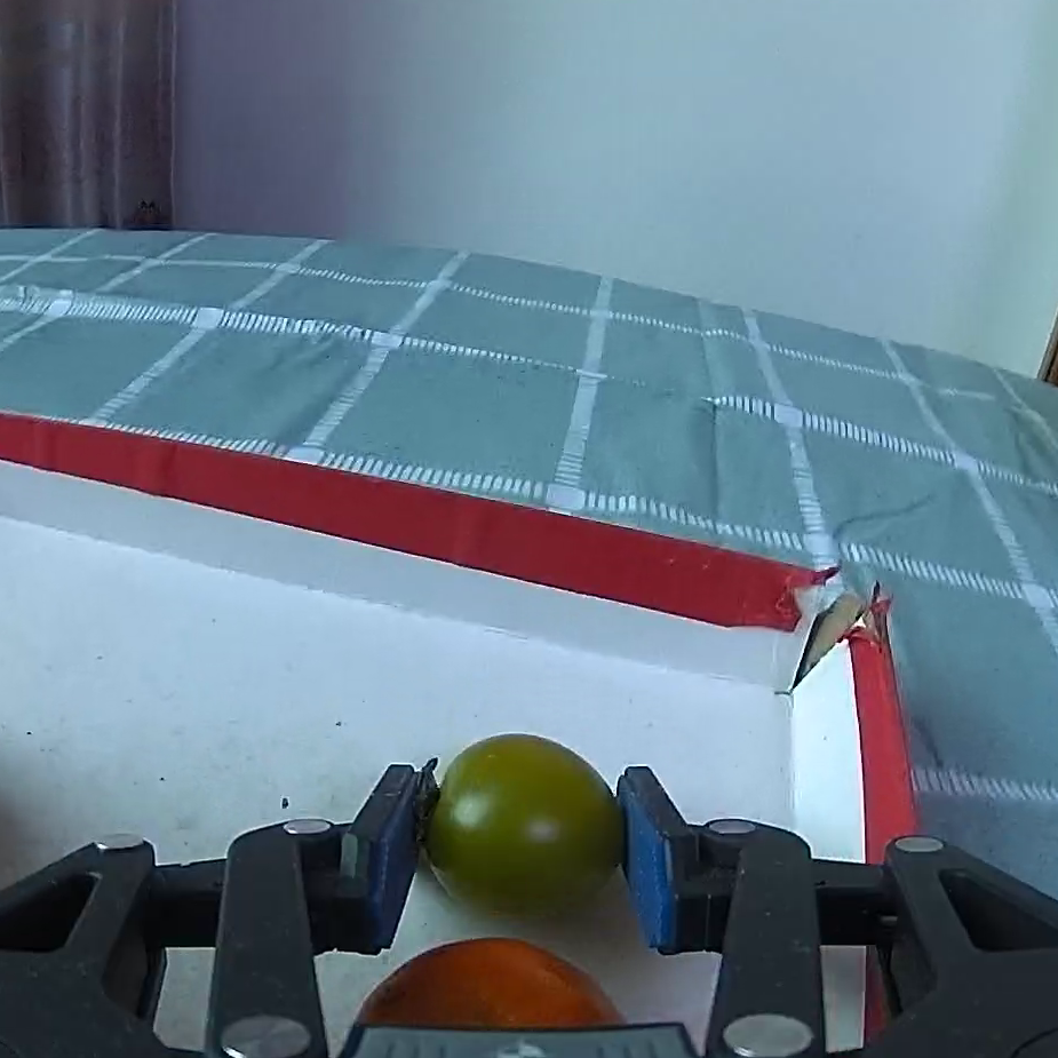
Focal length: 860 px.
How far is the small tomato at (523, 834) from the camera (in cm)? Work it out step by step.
Real span ~ 2.8 cm
Endpoints: (523, 734), (523, 915)
Apparent span = 915 - 734 = 181 px
Distance from the camera = focal length * real span / apparent span = 860 * 2.8 / 181 = 13.3 cm
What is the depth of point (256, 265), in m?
0.45
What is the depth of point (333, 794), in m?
0.17
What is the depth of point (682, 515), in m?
0.28
